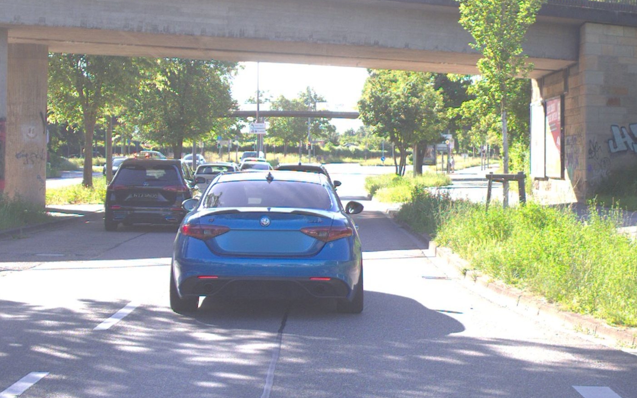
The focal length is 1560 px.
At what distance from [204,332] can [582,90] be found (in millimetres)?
38485

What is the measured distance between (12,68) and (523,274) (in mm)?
20369

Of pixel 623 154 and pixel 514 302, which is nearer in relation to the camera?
pixel 514 302

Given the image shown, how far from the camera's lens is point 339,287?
14.1 m

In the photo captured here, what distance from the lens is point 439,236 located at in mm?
29832

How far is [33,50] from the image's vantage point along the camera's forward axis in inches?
1619

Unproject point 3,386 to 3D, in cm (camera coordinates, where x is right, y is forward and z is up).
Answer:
(-205, 1018, -121)

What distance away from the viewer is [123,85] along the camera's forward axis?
185ft

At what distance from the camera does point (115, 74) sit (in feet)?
181

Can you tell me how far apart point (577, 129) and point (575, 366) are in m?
39.8

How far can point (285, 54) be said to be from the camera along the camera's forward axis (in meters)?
45.9

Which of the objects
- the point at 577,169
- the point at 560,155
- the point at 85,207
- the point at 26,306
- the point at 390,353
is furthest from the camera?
the point at 560,155

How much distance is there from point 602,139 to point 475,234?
80.0ft

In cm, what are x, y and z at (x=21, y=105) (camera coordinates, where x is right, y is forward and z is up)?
(-693, 3637, 218)

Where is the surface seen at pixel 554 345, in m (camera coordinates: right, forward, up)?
(2.02, 13.35, -1.24)

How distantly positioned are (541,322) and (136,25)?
23.1m

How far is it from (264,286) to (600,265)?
3705 millimetres

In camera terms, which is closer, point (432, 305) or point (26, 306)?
point (26, 306)

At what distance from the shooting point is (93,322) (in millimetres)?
14348

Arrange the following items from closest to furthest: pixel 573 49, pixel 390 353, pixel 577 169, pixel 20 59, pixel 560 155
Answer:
pixel 390 353 < pixel 20 59 < pixel 573 49 < pixel 577 169 < pixel 560 155

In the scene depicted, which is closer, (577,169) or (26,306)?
(26,306)

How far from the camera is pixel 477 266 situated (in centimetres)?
2179

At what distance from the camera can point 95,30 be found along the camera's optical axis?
37089 mm
